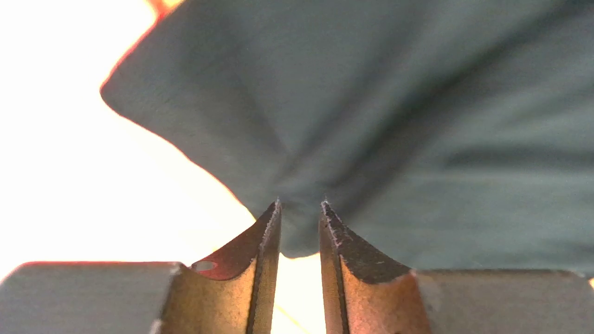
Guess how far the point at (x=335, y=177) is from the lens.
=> 7.9 inches.
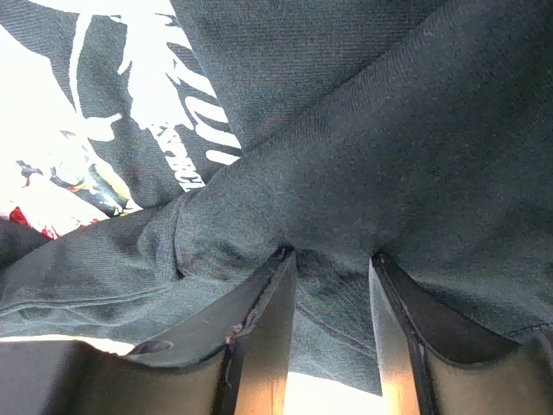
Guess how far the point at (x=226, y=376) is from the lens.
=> 2.2 inches.
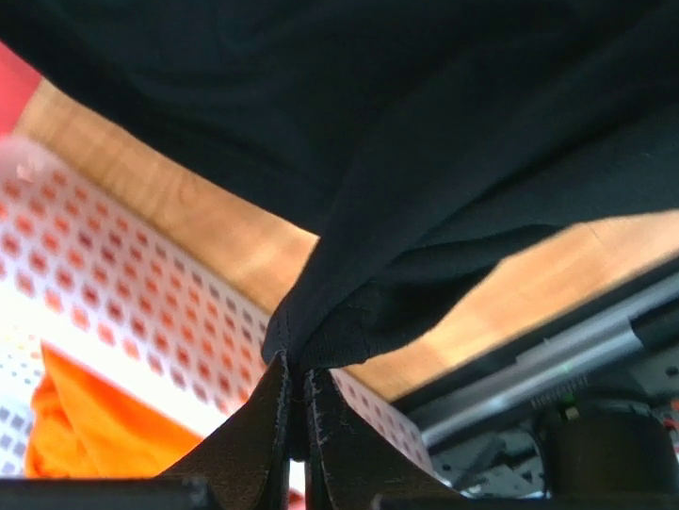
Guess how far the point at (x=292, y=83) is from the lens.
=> 9.3 inches.
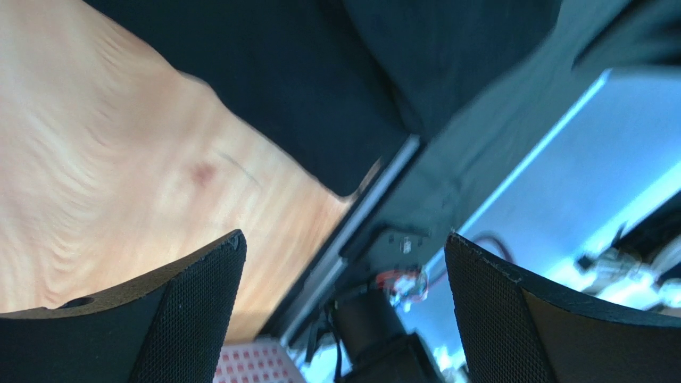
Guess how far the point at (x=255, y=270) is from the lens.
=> 11.1 inches.
